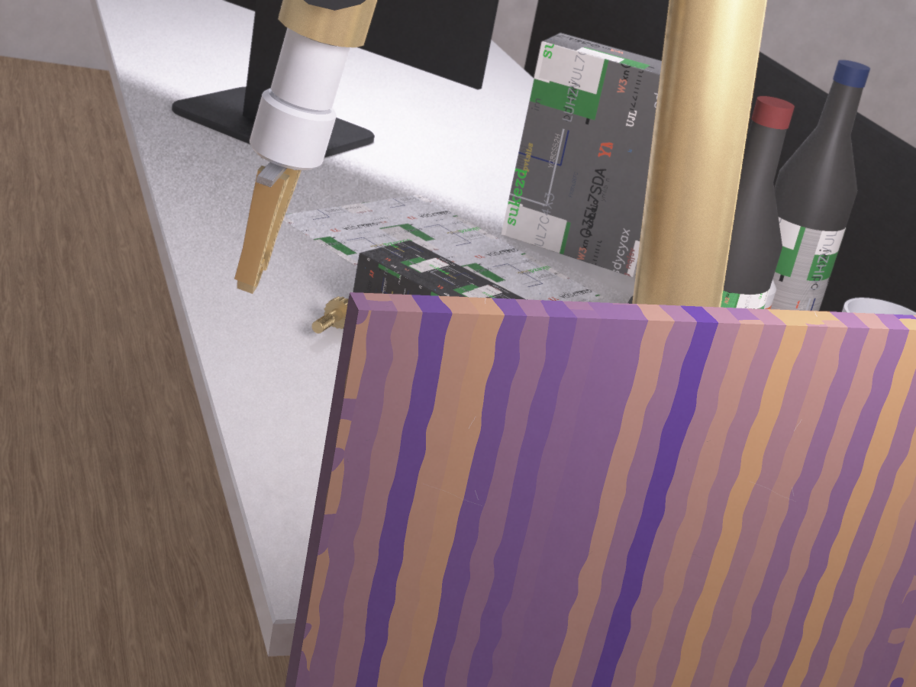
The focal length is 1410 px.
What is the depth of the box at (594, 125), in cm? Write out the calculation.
True size ≈ 23.1 cm
Endpoints: (567, 256), (611, 48)
Size in the image = sqrt((611 - 567)^2 + (256 - 48)^2) = 213 px
Depth = focal length * true size / size in the image = 1410 * 23.1 / 213 = 152.9 cm
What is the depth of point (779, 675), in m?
0.912
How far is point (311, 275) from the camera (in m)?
1.394
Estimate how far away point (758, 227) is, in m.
1.130
